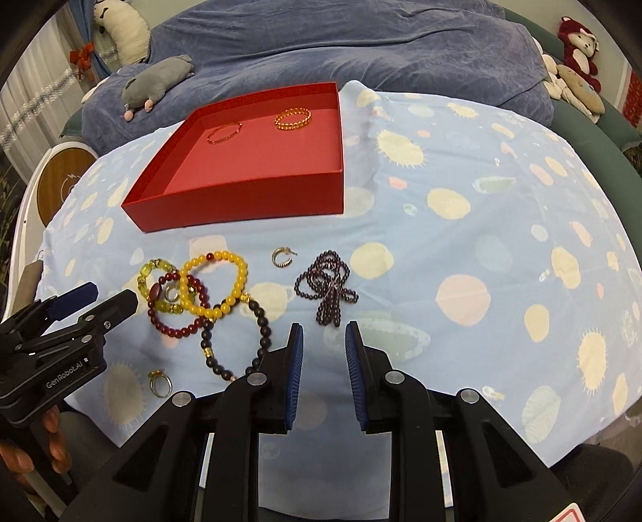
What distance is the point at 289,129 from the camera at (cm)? Roughly 31.3 cm.
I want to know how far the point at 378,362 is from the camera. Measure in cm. It's about 9.0 cm away.
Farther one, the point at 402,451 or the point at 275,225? Probably the point at 275,225.
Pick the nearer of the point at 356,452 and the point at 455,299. That would be the point at 356,452.
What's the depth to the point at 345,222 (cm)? Estimated at 21.5 cm.
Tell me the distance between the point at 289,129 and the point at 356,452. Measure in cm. It's about 37.3 cm.
